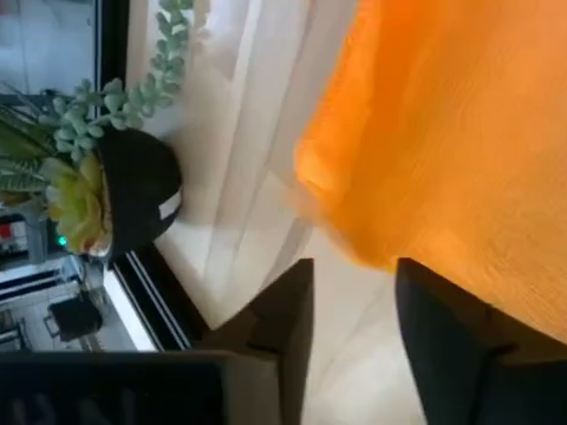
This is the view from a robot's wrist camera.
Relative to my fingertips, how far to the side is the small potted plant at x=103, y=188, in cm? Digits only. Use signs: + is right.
-14.6
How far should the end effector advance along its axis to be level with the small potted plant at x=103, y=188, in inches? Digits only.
5.3
